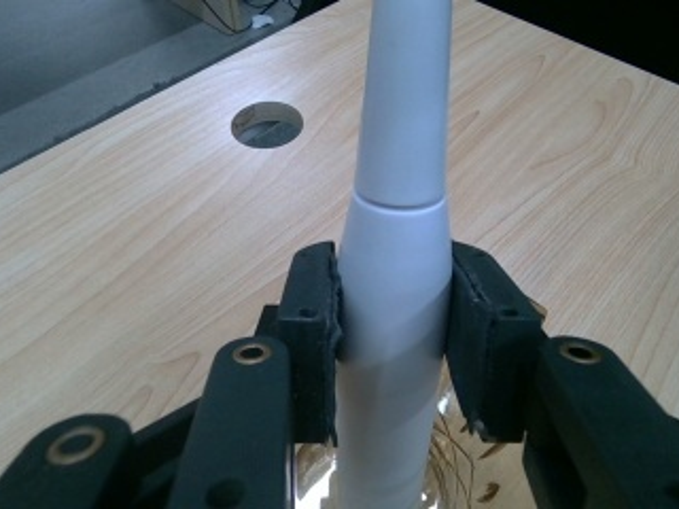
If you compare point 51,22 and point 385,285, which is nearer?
point 385,285

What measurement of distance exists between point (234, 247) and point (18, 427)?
0.13m

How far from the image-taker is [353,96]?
33.7cm

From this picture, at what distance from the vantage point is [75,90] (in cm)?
130.1

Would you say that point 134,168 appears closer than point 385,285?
No

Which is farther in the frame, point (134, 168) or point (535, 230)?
point (134, 168)

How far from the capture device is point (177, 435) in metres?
0.07

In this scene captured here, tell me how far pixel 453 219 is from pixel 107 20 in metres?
1.68

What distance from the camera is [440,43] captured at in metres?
0.08

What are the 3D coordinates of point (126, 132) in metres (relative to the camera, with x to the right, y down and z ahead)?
(-0.145, -0.083, 0.312)

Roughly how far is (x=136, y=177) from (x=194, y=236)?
6.4 centimetres

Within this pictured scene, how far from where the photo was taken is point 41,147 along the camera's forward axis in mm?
1170

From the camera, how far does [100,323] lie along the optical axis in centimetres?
23.0

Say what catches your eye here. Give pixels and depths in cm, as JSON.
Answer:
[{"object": "pale wood-grain tabletop", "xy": [102, 266], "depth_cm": 24.9}]

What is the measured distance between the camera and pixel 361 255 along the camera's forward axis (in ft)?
0.29

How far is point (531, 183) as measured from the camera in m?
0.29

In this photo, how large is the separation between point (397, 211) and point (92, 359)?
19.5 centimetres

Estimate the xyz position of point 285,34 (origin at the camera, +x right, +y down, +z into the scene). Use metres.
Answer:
(-0.045, -0.184, 0.385)
